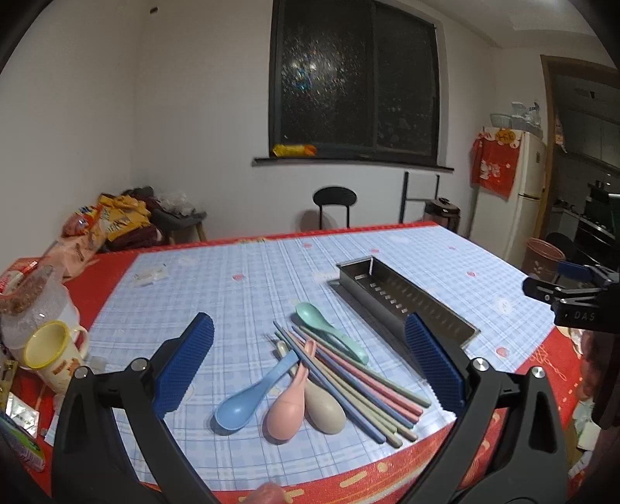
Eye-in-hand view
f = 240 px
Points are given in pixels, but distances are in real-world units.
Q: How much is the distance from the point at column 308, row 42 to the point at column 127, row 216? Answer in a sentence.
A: My estimate is 1470 mm.
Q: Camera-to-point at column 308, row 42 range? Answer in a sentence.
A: The point at column 308, row 42 sits about 1130 mm away.
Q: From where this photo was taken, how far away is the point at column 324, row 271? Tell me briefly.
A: 530 mm from the camera.
